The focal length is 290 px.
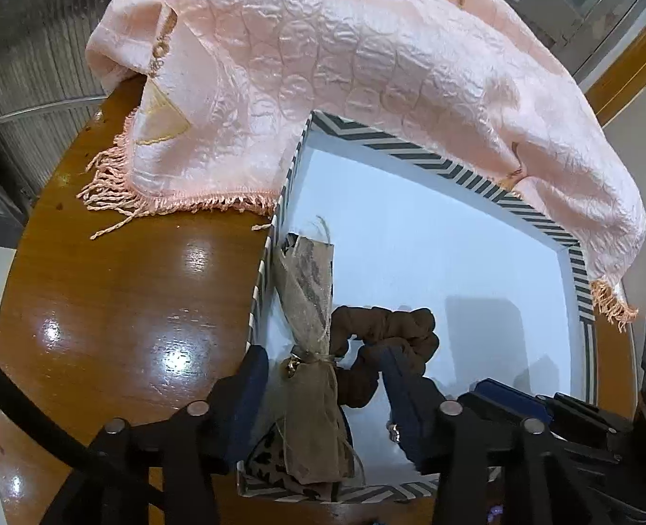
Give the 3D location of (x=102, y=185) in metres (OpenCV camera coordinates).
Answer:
(-0.159, -0.058, 0.162)

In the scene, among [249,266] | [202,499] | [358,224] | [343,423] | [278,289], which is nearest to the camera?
[202,499]

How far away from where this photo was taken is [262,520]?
0.114 meters

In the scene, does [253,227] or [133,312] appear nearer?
[133,312]

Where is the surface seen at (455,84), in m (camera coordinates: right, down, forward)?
(0.101, -0.138, 0.178)

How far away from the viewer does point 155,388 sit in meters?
0.131

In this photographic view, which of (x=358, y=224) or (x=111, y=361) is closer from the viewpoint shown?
(x=111, y=361)

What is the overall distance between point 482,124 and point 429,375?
0.687 feet

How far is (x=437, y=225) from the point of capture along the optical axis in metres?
0.222

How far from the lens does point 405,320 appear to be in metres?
0.155

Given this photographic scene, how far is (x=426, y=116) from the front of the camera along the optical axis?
0.218 meters

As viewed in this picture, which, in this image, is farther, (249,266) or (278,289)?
(249,266)

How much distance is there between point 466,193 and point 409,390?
0.205 metres

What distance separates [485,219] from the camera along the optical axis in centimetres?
24.5

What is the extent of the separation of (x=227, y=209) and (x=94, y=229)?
9.8cm

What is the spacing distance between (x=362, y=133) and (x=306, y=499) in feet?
0.731

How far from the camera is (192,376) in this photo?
14.0 cm

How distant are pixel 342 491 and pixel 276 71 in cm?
27.3

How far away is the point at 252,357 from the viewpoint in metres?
0.102

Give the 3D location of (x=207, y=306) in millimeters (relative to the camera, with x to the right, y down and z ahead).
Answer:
(-67, 25, 158)

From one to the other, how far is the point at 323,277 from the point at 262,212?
0.073m

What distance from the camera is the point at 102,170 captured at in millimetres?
165

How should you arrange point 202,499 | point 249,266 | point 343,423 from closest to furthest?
point 202,499
point 343,423
point 249,266
